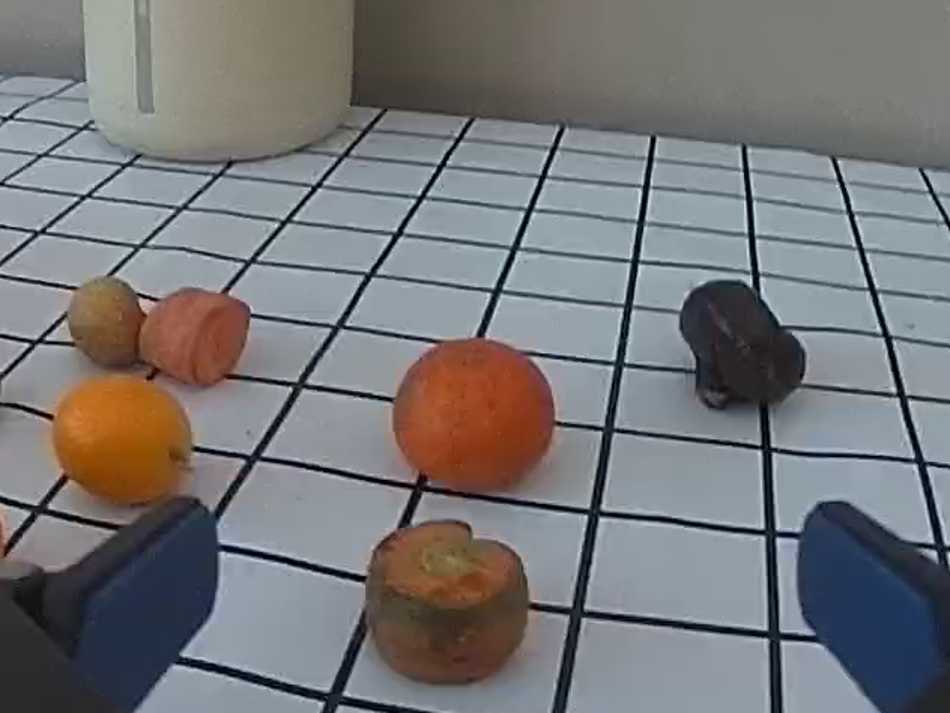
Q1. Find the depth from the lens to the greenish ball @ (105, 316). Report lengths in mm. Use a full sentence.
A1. Seen from the camera, the greenish ball @ (105, 316) lies at a depth of 328 mm.

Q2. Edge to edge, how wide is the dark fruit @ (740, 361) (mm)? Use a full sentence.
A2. The span of the dark fruit @ (740, 361) from edge to edge is 30 mm.

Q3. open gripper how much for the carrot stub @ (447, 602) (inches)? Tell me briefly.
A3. The carrot stub @ (447, 602) is roughly 1.4 in across.

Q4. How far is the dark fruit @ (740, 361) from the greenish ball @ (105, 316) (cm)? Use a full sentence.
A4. Going straight from the dark fruit @ (740, 361) to the greenish ball @ (105, 316) covers 19.1 cm.

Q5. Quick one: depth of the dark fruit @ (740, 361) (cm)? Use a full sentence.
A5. In this image, the depth of the dark fruit @ (740, 361) is roughly 32.1 cm.

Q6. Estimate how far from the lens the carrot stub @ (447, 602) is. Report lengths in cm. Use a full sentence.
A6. The z-distance from the camera to the carrot stub @ (447, 602) is 22.2 cm.

